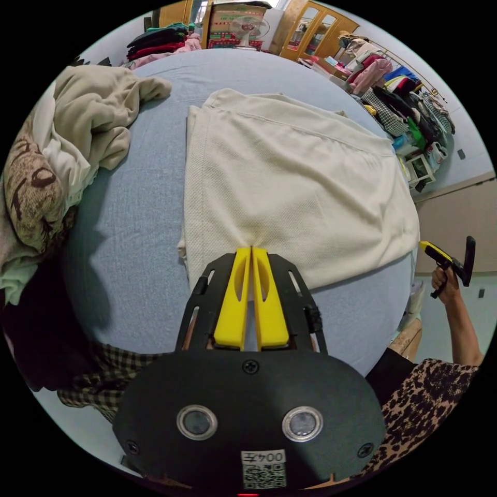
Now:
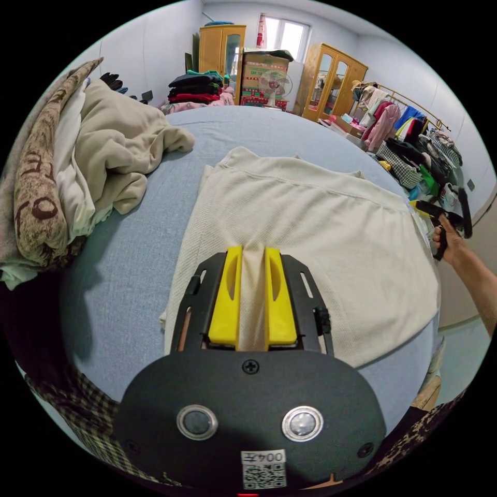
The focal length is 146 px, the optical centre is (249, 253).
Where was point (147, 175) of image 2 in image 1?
[128, 127]
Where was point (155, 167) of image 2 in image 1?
[134, 118]
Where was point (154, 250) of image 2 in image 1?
[154, 192]
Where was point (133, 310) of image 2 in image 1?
[146, 251]
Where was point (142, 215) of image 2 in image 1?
[132, 164]
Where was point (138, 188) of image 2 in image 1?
[123, 140]
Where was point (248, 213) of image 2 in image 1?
[241, 145]
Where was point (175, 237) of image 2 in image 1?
[173, 175]
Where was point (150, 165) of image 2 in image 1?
[129, 118]
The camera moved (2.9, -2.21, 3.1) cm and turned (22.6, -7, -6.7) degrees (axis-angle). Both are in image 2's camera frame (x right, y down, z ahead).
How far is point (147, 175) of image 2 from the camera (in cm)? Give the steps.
Same point in image 1: (128, 127)
Lens distortion: too large to triangulate
Depth ≈ 24.9 cm
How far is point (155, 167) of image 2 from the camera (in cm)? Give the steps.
Same point in image 1: (134, 118)
Lens distortion: too large to triangulate
Depth ≈ 25.4 cm
